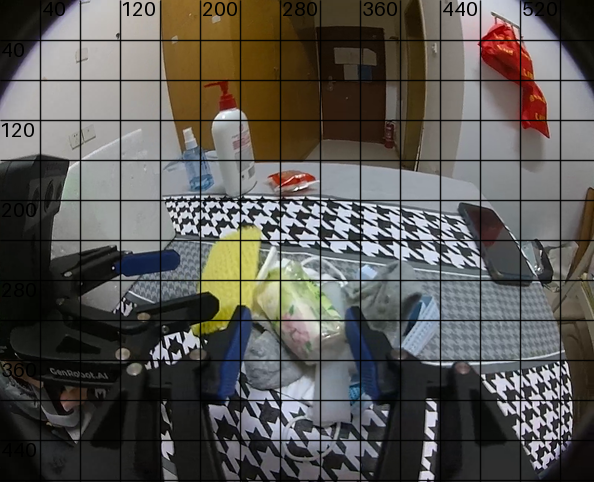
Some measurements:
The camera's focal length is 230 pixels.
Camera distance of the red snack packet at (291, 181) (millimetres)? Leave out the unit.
341
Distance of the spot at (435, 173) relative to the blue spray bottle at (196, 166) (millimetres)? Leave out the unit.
1488
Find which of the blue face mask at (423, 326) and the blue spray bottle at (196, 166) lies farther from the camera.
blue spray bottle
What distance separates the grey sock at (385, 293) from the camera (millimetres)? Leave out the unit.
125
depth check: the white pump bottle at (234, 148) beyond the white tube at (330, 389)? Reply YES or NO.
YES
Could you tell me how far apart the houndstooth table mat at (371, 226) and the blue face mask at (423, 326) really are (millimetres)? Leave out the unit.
169
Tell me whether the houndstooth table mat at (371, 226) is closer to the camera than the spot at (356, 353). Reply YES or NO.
NO
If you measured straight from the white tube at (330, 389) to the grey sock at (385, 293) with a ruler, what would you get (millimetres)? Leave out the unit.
67
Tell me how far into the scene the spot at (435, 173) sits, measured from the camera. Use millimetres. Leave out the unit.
1278
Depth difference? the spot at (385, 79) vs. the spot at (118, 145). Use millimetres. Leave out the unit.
2353
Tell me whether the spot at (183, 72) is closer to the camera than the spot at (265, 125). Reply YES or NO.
YES
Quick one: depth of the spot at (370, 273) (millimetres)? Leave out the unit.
192
